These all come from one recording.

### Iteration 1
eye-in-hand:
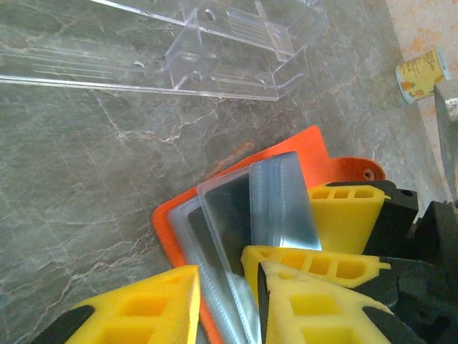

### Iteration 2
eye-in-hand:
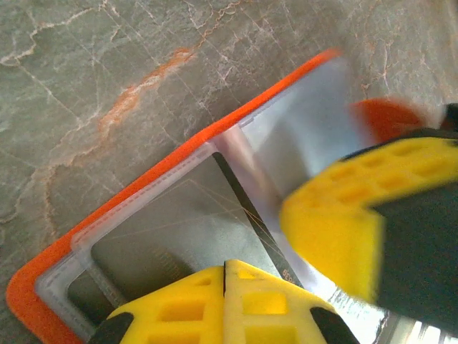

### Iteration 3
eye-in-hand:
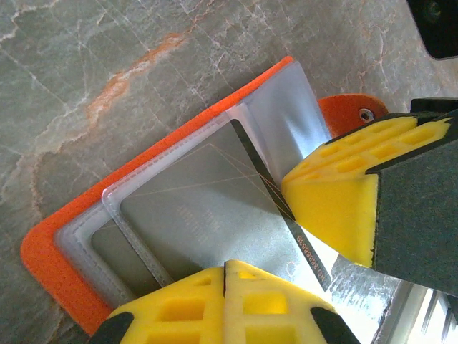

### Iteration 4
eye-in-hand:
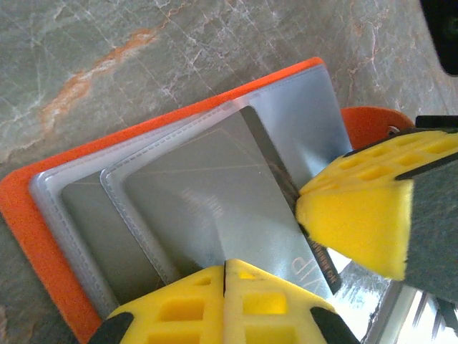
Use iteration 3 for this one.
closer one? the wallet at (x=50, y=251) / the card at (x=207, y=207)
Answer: the wallet
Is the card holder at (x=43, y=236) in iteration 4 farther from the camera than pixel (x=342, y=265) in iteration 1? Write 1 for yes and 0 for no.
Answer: 0
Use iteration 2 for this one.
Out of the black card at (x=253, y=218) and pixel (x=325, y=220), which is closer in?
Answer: pixel (x=325, y=220)
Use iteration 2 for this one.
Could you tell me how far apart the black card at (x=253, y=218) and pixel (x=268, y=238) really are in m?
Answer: 0.012 m
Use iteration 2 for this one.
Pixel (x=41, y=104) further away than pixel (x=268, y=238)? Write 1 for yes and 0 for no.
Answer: 0
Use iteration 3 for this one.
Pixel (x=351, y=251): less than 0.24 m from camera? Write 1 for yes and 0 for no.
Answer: 1
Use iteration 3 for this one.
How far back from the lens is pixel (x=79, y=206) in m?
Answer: 0.081 m
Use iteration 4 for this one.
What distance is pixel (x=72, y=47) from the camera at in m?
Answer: 0.088 m
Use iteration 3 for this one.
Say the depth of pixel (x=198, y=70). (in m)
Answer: 0.118 m
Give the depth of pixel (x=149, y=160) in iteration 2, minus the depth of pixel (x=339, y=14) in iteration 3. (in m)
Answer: -0.108 m
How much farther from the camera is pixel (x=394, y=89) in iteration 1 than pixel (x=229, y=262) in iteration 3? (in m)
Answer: 0.372 m
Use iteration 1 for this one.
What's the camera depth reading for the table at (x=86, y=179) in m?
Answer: 0.115 m
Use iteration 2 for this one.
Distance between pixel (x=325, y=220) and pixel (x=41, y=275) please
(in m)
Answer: 0.086 m
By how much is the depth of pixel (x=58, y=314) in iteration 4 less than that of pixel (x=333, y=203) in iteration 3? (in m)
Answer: 0.025 m
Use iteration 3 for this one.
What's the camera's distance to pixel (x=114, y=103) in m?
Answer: 0.094 m
